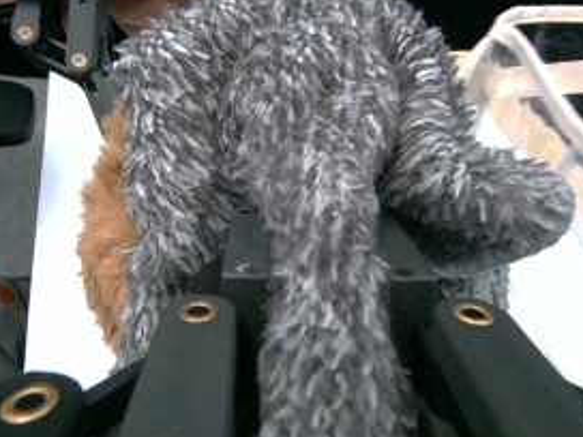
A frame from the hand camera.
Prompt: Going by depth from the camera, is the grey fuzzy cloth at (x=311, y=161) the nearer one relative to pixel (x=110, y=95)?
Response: yes

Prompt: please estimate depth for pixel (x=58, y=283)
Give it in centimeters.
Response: roughly 36.4 cm

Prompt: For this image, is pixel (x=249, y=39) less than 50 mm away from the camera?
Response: no

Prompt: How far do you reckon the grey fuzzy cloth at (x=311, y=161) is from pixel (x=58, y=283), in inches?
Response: roughly 13.6 in

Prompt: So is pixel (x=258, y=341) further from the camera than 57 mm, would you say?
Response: yes

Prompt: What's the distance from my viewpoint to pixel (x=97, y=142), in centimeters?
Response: roughly 46.4 cm

